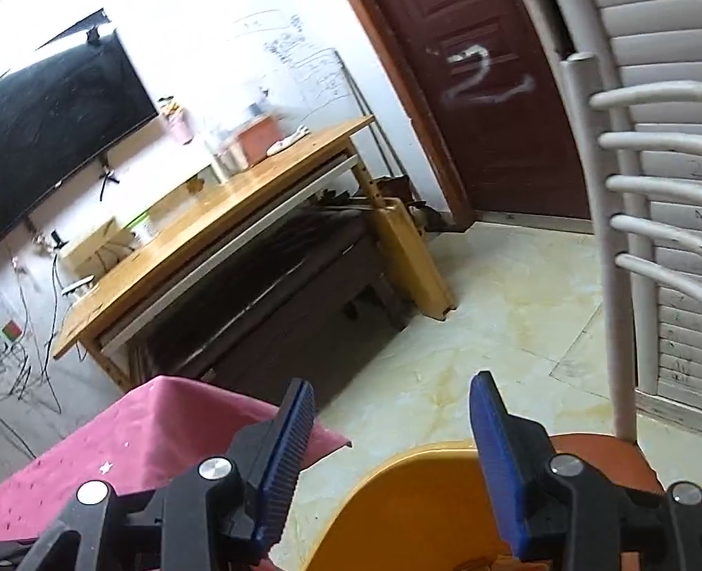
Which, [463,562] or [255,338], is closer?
[463,562]

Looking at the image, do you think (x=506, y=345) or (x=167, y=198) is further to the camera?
(x=167, y=198)

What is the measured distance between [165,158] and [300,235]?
2.264 ft

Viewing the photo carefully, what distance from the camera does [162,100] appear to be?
147.3 centimetres

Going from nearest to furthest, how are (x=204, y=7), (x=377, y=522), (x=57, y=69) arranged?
1. (x=377, y=522)
2. (x=57, y=69)
3. (x=204, y=7)

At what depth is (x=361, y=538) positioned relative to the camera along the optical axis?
1.007ft

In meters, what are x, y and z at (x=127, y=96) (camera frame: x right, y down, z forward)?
(-0.890, -0.726, 1.363)

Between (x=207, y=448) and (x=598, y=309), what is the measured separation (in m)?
1.184

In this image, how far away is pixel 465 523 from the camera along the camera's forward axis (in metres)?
0.341

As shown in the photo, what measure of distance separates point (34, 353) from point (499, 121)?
2097mm

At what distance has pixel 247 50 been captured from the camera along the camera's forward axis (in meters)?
1.626

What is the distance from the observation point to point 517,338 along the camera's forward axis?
4.083 feet

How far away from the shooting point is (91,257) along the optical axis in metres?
1.459

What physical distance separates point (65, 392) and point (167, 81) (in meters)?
1.357

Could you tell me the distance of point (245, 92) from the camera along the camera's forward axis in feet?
5.449

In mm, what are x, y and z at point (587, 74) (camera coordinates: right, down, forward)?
(179, -164, 259)

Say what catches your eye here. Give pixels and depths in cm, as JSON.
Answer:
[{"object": "brown door", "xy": [455, 40], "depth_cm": 136.6}, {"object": "wooden desk", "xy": [220, 220], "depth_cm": 106.7}]

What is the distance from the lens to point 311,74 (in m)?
1.805
